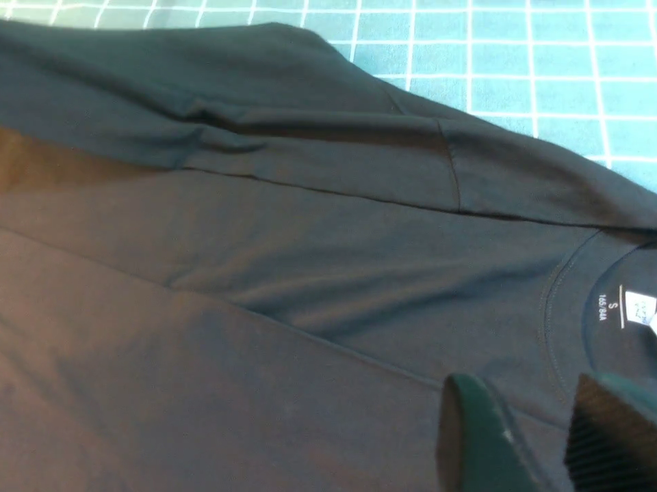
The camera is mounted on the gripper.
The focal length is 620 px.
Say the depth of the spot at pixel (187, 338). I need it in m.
0.416 meters
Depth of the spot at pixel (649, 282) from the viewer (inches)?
16.2 inches
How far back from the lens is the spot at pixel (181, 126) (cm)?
51.0 centimeters
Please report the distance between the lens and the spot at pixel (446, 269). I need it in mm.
426 millimeters
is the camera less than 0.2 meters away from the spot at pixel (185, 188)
no
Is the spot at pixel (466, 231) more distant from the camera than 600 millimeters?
no
